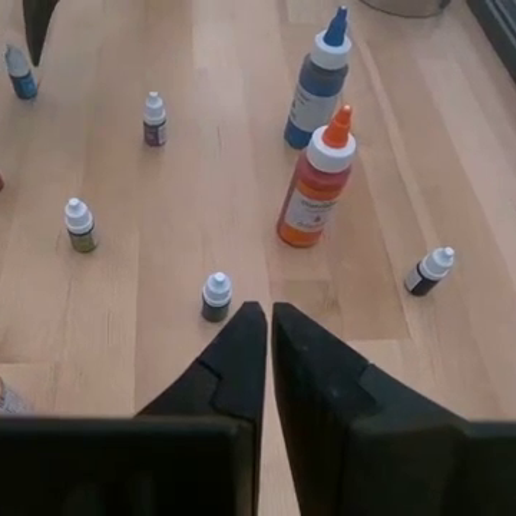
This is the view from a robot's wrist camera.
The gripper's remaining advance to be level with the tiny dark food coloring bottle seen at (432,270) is 19.5 cm.
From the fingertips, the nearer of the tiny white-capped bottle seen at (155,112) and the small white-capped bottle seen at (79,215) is the small white-capped bottle.
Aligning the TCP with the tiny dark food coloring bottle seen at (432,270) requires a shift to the right.
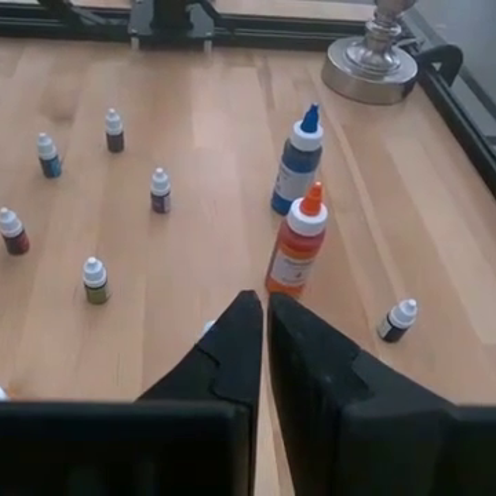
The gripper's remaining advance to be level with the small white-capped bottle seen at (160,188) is 32.0 cm.
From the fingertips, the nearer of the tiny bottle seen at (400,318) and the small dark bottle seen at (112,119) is the tiny bottle.
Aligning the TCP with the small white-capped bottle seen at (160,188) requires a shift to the left.
